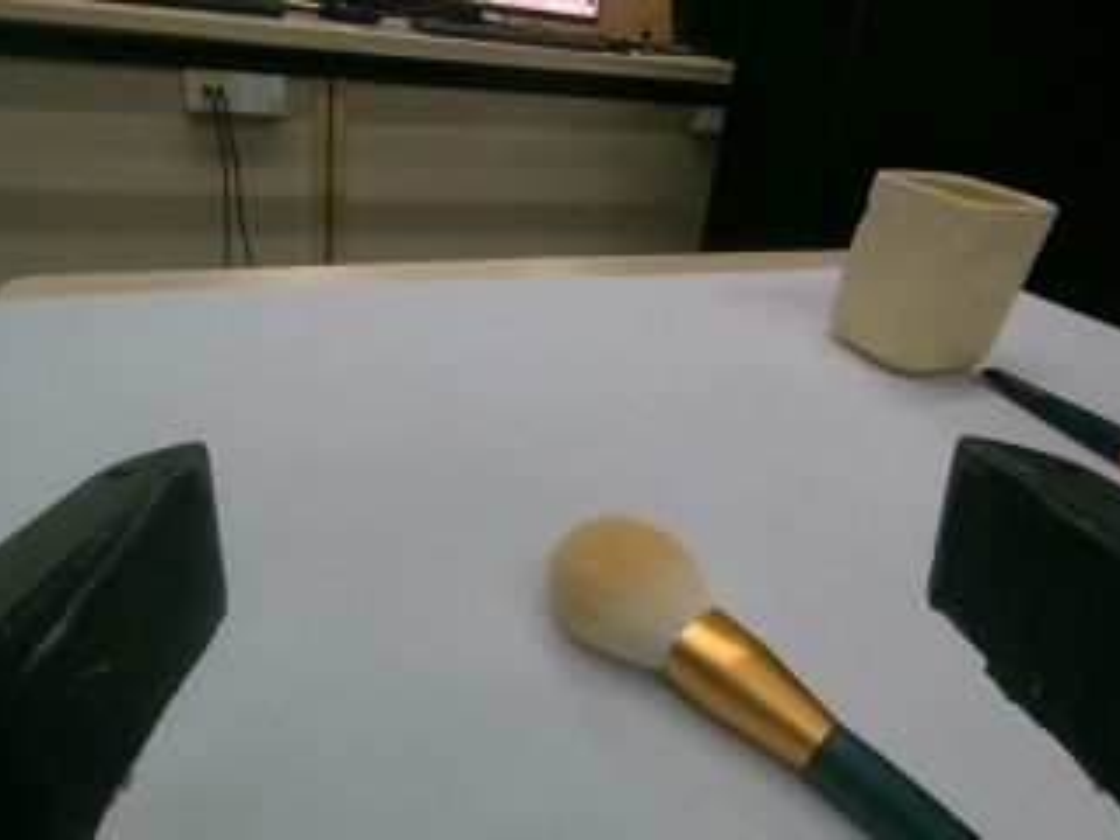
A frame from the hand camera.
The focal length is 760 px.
Prompt: If the image were flipped left-to-right, on which side of the large makeup brush seen at (631,600) would the cup seen at (950,232) be, right or left?
1. left
2. right
Response: 1. left

Prompt: If the picture were gradually cropped from its left side, which of the large makeup brush seen at (631,600) or the cup seen at (950,232) would survive longer?
1. the large makeup brush
2. the cup
Response: 2. the cup

Prompt: A robot must reject the incorrect claim about distance to the camera. Which does it reject: the cup seen at (950,232) is nearer or the large makeup brush seen at (631,600) is nearer?
1. the cup is nearer
2. the large makeup brush is nearer
Response: 1. the cup is nearer

